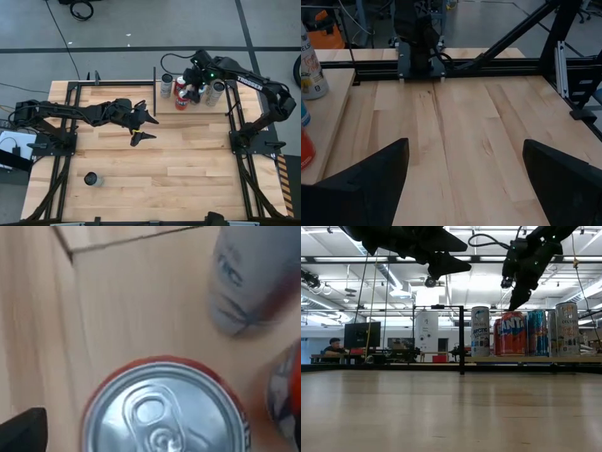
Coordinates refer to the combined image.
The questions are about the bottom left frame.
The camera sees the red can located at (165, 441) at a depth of 12.6 cm.
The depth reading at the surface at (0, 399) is 30.1 cm.
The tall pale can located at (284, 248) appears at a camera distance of 13.7 cm.
